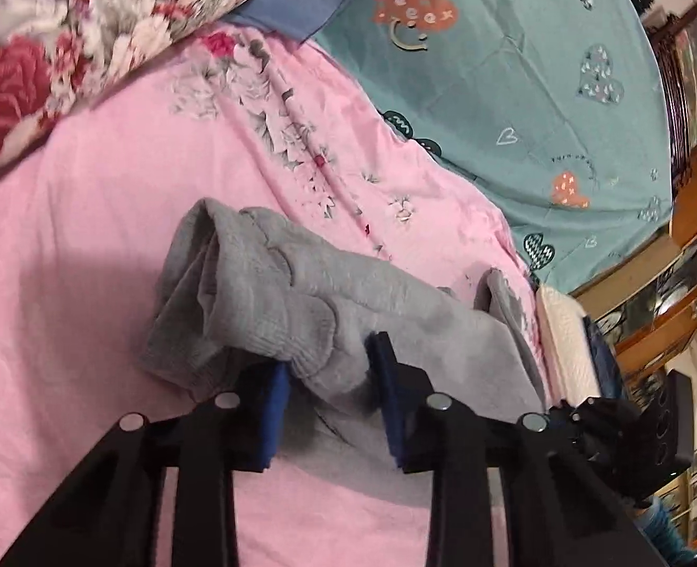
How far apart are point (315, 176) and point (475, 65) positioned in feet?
1.358

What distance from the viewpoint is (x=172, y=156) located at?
0.202 m

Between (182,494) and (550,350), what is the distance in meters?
0.931

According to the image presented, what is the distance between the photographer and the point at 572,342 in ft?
2.427

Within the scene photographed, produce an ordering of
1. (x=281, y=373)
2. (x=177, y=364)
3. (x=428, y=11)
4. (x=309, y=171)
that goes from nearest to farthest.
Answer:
1. (x=281, y=373)
2. (x=177, y=364)
3. (x=309, y=171)
4. (x=428, y=11)

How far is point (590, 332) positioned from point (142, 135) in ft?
3.624

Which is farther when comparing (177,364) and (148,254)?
(148,254)

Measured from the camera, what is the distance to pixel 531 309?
0.783m

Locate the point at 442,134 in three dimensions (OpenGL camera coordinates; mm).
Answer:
(192, 294, -577)

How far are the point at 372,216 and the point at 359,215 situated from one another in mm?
36

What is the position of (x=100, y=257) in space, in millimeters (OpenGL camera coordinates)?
(-138, 12, -140)

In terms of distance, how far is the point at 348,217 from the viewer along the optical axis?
335mm

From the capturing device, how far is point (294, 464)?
0.170m

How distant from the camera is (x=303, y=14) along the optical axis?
34.1 cm

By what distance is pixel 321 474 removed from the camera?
6.91 inches

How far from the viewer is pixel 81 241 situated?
133 millimetres

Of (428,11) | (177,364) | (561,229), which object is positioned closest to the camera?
(177,364)

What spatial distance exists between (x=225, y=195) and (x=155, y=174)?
5.9 centimetres

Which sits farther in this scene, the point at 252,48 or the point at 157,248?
the point at 252,48

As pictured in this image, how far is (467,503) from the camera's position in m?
0.049

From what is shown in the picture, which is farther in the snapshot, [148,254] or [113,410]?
[148,254]

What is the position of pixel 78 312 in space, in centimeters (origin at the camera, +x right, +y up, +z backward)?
(-13.4, -1.8, -12.0)

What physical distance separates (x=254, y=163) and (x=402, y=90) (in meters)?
0.410
